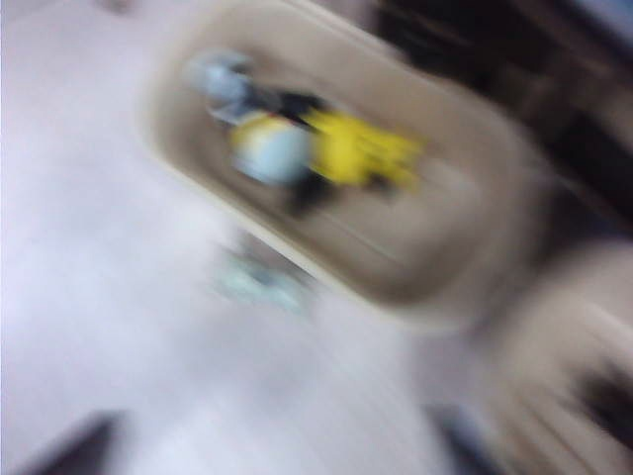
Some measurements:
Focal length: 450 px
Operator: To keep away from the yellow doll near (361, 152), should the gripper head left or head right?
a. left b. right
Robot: a
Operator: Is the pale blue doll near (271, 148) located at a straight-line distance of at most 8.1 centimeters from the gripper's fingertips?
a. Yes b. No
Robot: b
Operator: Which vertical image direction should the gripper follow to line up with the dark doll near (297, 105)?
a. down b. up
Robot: b
